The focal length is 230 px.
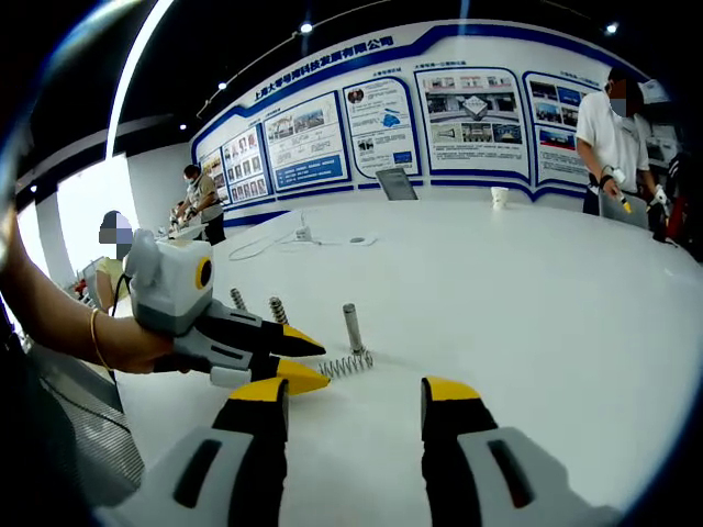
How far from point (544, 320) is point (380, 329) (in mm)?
212

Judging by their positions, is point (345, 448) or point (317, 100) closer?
point (345, 448)

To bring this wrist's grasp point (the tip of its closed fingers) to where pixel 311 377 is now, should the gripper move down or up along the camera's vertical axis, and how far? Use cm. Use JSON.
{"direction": "down", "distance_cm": 2.2}

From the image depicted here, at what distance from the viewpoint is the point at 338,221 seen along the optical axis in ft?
2.729

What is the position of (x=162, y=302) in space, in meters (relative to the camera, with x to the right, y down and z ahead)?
(-0.136, 0.022, 0.119)

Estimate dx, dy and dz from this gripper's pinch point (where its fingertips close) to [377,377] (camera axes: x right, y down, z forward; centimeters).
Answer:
(1.6, 3.7, 7.5)

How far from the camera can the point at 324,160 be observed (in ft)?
7.842

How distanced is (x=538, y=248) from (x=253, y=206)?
364.7 cm

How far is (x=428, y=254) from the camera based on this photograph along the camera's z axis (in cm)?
44.3

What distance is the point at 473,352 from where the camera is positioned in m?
0.201

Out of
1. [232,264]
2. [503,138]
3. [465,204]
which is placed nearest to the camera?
[232,264]

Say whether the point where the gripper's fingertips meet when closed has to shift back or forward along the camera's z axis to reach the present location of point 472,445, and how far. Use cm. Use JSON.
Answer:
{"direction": "back", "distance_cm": 8.0}

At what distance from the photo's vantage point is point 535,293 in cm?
26.0

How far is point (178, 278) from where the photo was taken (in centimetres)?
12.5

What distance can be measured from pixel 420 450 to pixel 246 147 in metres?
3.703

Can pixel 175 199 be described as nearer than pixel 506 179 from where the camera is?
No

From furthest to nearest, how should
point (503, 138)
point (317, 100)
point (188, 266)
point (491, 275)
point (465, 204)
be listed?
1. point (317, 100)
2. point (503, 138)
3. point (465, 204)
4. point (491, 275)
5. point (188, 266)

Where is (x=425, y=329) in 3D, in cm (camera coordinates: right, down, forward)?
(8.0, 6.7, 25.0)

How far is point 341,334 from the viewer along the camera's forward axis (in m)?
0.266

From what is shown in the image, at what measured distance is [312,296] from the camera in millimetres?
356

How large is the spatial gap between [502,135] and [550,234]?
65.44 inches

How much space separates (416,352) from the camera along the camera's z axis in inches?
8.68

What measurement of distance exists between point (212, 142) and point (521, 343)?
15.148 feet

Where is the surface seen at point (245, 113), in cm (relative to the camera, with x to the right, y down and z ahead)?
(-161.3, -231.3, 250.6)

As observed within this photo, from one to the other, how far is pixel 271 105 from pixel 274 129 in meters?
0.346

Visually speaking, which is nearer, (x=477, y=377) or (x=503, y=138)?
(x=477, y=377)

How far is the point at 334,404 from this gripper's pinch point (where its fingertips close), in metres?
0.078
